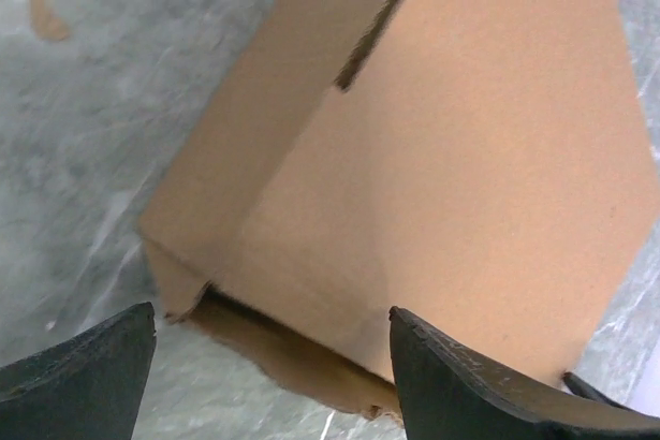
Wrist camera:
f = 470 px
the box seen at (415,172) offset from gripper (L/R)	Right by 1.8 inches
forward gap from the gripper tips along the approach axis to the box	1.5 inches
